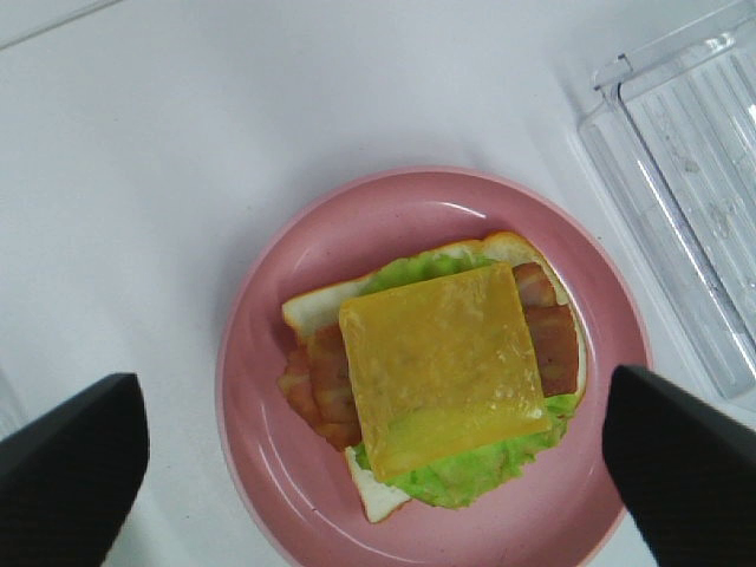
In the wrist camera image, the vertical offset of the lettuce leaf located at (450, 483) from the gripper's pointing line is 4.8 inches down.
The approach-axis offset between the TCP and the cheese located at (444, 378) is 5.0 inches.
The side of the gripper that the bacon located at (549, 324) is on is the right.
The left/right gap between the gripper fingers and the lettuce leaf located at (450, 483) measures 1.4 inches right.
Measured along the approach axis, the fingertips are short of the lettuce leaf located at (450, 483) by 4.5 inches.
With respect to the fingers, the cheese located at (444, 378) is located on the right.
